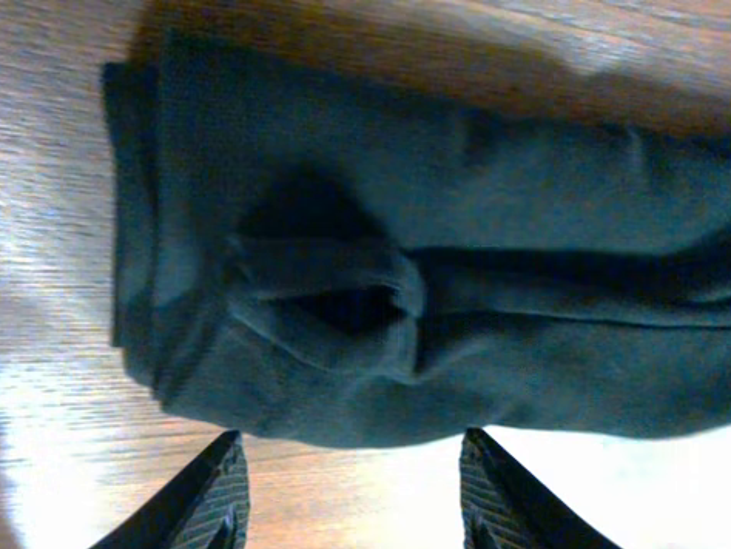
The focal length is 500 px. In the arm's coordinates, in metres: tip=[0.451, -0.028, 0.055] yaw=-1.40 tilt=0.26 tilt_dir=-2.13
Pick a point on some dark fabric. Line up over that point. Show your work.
Dark fabric: at (420, 267)
Spot straight below the gripper: (333, 368)
Error right in the image ≈ 0.024 m
Error up in the image ≈ 0.014 m
Image right, in the arm's axes = (cos(yaw), sin(yaw)) = (cos(-1.40), sin(-1.40)) = (0.170, -0.985)
Image up, in the arm's axes = (-sin(yaw), cos(yaw)) = (0.985, 0.170)
Move = error right × image right + error up × image up = 0.024 × (0.170, -0.985) + 0.014 × (0.985, 0.170) = (0.018, -0.021) m
New position = tip + move = (0.451, -0.028) + (0.018, -0.021) = (0.469, -0.049) m
Length of the move = √(0.018² + (-0.021)²) = 0.028 m
Lined up before the move (within 0.02 m)? 0.028 ≥ 0.02, so no
